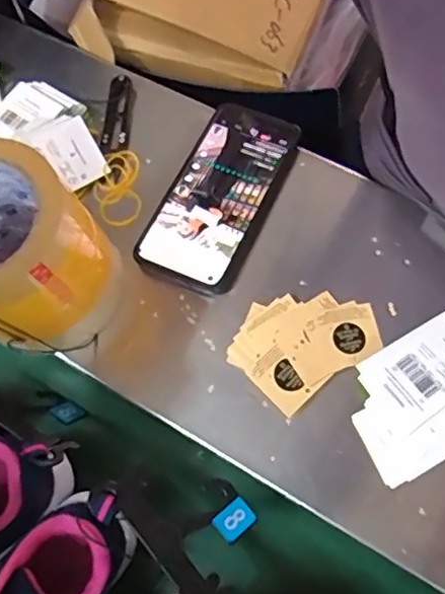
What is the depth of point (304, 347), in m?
0.401
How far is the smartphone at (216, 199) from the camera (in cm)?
45.5
